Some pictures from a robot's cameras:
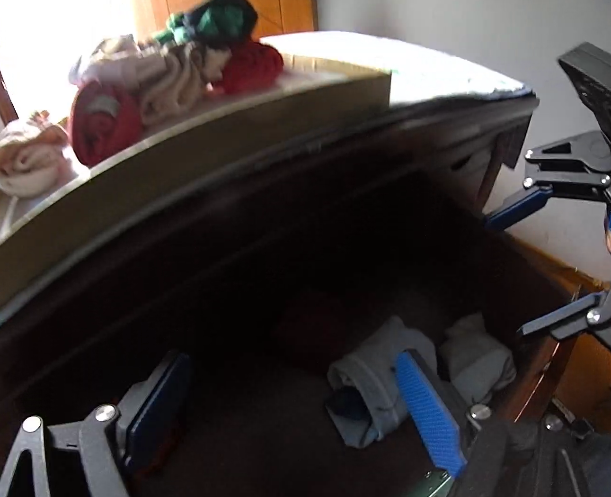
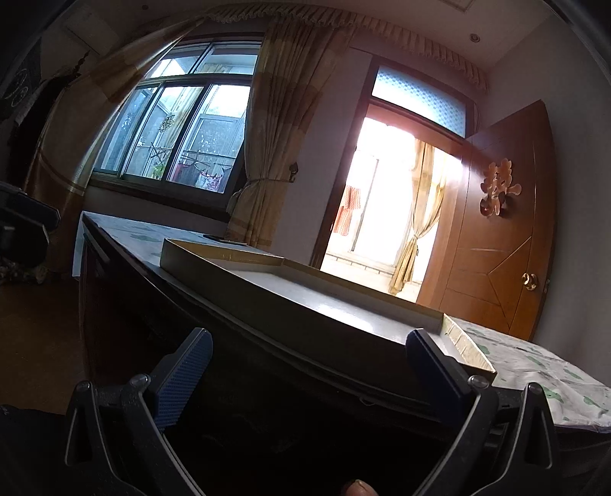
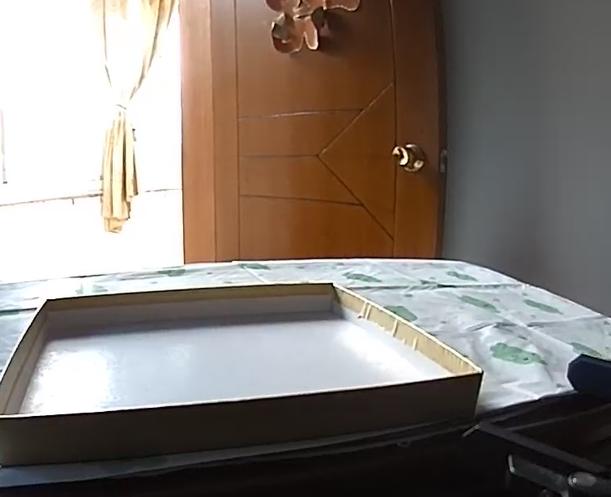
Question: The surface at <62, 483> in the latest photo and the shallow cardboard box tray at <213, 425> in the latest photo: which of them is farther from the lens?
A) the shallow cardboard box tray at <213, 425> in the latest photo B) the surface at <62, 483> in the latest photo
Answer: A)

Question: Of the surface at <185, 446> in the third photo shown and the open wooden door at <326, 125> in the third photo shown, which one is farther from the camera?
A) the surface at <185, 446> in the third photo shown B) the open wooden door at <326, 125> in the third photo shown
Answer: B)

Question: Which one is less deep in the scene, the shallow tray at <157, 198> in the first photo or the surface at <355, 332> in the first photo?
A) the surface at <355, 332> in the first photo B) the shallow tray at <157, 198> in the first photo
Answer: B)

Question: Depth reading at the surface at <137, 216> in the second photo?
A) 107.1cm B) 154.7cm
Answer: A)

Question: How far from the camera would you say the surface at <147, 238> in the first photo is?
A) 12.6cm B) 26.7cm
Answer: A)

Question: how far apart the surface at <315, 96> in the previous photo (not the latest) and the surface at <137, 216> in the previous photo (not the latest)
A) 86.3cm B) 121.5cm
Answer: B)

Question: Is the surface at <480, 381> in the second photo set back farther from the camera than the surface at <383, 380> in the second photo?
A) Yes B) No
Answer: B)

